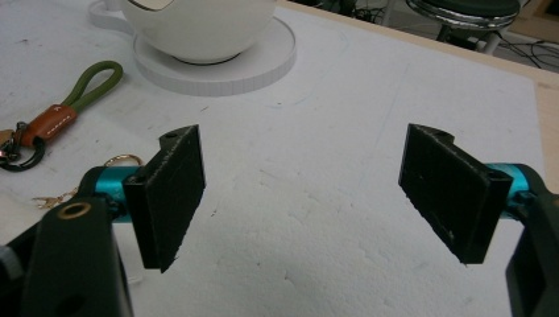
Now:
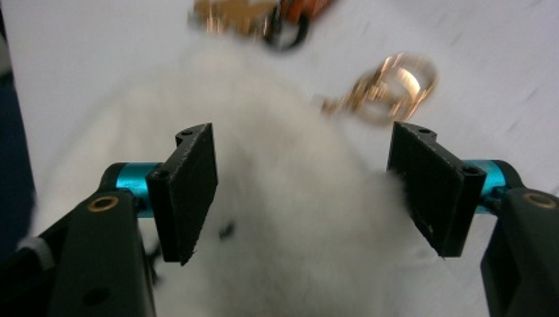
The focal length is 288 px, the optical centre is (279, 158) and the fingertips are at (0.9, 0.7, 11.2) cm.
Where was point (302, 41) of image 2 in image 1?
[40, 159]
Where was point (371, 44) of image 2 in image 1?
[99, 152]
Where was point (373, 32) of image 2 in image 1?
[101, 144]
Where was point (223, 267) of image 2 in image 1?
out of view
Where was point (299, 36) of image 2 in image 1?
[36, 156]
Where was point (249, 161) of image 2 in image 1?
out of view
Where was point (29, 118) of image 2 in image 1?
out of view
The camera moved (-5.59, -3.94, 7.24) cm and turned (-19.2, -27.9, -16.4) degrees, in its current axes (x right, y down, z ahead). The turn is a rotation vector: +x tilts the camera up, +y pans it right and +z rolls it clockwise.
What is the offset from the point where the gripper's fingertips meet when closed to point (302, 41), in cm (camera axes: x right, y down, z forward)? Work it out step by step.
Match in image 1: (40, 159)
Lens distortion: small
Without the rotation = (40, 159) rotated by (19.2, 27.9, 16.4) degrees = (229, 28)
Disparity in x = 229 − 302 = -73 px
Pixels from centre = 229 − 279 = -50 px
Depth = (focal length × move right − pixels from centre × move ahead) / disparity = (288 × (-5.59) − (-50) × 7.24) / (-73) = (-1609.92 − (-362)) / (-73) = -1247.92 / (-73) = 17.1 cm
Right of the camera = (x − centre x) × depth / focal length = (302 − 279) × 17.1 / 288 = 1.4 cm
Down from the camera = (y − centre y) × depth / focal length = (41 − 158) × 17.1 / 288 = -6.9 cm
From the fingertips = (right, down, depth) − fingertips = (1.4, -6.9, 17.1) − (0.9, 0.7, 11.2) = (0.5, -7.6, 5.9) cm
Is that point where the fingertips would close? no
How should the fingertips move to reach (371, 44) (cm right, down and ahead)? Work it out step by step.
Match in image 1: (99, 152)
Lens distortion: small
Without the rotation = (99, 152) rotated by (19.2, 27.9, 16.4) degrees = (272, 30)
Disparity in x = 272 − 371 = -99 px
Pixels from centre = 272 − 279 = -7 px
Depth = (focal length × move right − pixels from centre × move ahead) / disparity = (288 × (-5.59) − (-7) × 7.24) / (-99) = (-1609.92 − (-50.68)) / (-99) = -1559.24 / (-99) = 15.7 cm
Right of the camera = (x − centre x) × depth / focal length = (371 − 279) × 15.7 / 288 = 5.0 cm
Down from the camera = (y − centre y) × depth / focal length = (44 − 158) × 15.7 / 288 = -6.2 cm
From the fingertips = (right, down, depth) − fingertips = (5.0, -6.2, 15.7) − (0.9, 0.7, 11.2) = (4.1, -6.9, 4.5) cm
Is that point where the fingertips would close? no
